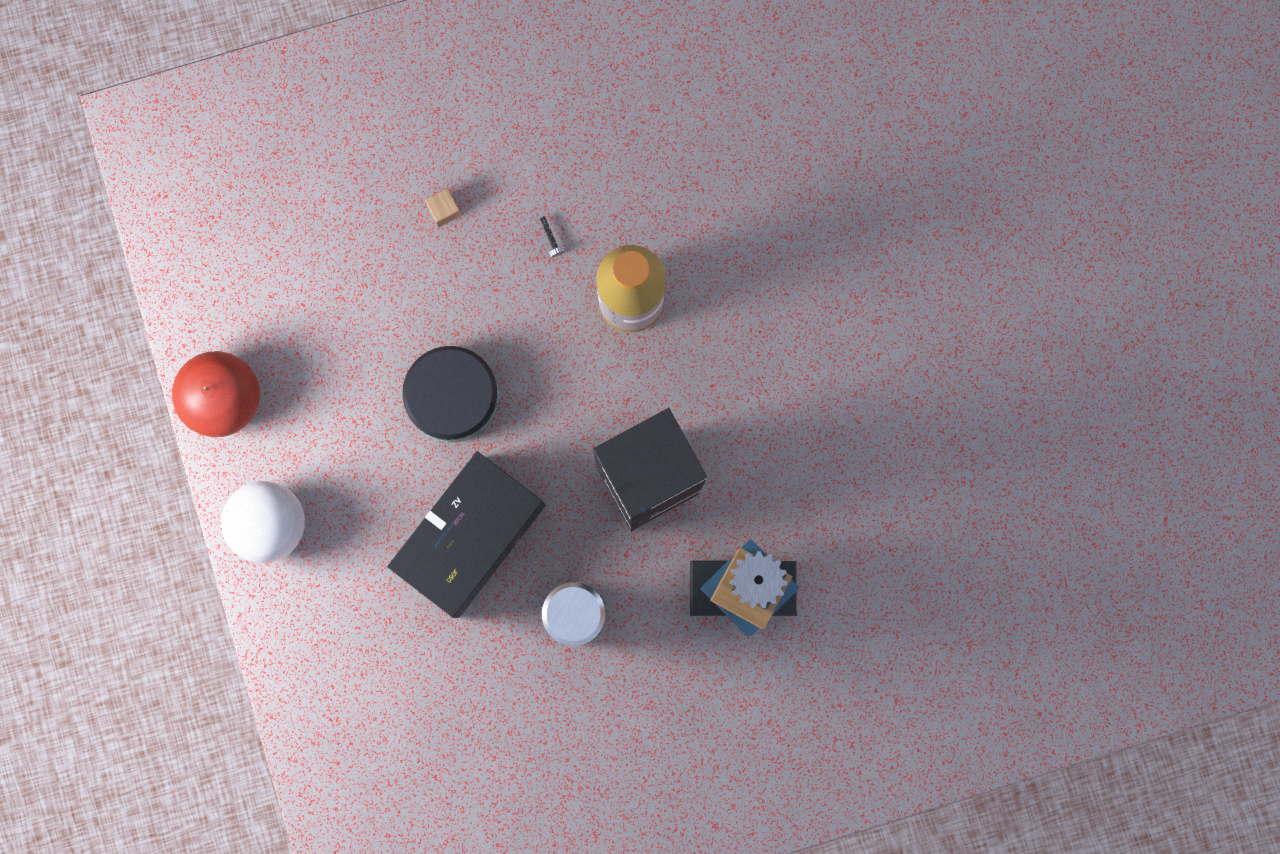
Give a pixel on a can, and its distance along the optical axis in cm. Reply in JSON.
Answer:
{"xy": [574, 614], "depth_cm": 156.1}

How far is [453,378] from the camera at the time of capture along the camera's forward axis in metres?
1.681

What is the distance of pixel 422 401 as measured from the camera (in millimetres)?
1679

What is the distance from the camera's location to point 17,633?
92.71 inches

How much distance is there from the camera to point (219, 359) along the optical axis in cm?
165.7

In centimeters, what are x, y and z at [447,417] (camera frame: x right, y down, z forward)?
(-17.2, -0.8, 167.8)

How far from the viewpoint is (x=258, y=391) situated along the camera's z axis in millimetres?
1677

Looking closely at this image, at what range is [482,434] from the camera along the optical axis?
5.614 ft

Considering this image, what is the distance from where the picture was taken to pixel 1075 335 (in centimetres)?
172.3

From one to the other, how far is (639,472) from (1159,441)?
0.520m

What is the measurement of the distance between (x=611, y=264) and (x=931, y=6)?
1.383 feet

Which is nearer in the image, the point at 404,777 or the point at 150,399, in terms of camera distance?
the point at 404,777

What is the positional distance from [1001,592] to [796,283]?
0.337 metres

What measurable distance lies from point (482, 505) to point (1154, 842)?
113.3 centimetres

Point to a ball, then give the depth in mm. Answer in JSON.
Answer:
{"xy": [262, 521], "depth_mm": 1630}

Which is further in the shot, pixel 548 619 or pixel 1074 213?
pixel 1074 213

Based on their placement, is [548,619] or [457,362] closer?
[548,619]

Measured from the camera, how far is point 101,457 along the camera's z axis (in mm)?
2378

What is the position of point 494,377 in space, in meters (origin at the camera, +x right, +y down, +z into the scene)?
(-0.131, -0.044, 1.685)
